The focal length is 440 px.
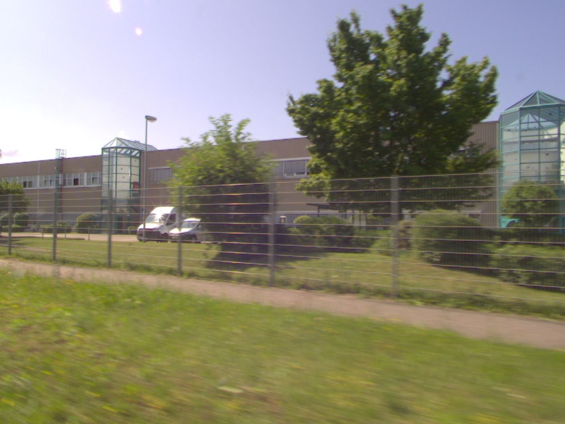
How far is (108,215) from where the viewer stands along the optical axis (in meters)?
11.4

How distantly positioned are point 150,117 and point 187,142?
18.0 metres

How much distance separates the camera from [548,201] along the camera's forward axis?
19533 millimetres

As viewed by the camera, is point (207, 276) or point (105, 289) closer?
point (105, 289)

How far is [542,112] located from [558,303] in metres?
40.3

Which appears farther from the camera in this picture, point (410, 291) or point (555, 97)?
point (555, 97)

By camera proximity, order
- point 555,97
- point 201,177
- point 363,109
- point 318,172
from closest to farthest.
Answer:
1. point 201,177
2. point 363,109
3. point 318,172
4. point 555,97

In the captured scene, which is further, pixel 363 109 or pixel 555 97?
pixel 555 97

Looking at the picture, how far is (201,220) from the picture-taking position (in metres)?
11.9

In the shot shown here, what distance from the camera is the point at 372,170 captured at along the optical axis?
1527 centimetres

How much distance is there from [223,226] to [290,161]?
116ft

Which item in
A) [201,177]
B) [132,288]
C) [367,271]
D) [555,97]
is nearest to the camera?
[132,288]

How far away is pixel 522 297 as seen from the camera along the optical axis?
24.3ft

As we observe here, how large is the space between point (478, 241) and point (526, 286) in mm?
1702

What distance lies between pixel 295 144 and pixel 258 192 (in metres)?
35.5

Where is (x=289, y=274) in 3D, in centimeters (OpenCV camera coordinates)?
(12, 128, 950)

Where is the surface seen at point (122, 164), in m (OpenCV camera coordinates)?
(-22.08, -6.20, 58.51)

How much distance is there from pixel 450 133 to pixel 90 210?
1267 centimetres

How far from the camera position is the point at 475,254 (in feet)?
30.6

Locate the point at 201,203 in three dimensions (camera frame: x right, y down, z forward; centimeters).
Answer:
(-216, -22, 1148)

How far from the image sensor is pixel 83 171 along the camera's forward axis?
195ft

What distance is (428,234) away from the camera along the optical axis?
951 centimetres

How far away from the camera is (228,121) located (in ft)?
39.8
